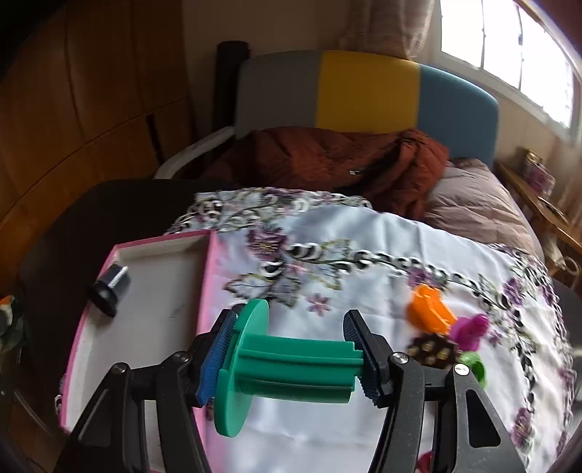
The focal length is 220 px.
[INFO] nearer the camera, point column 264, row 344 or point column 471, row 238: Point column 264, row 344
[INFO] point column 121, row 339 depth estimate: 20.5cm
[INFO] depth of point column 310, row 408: 16.9cm
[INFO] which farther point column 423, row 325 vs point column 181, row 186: Point column 181, row 186
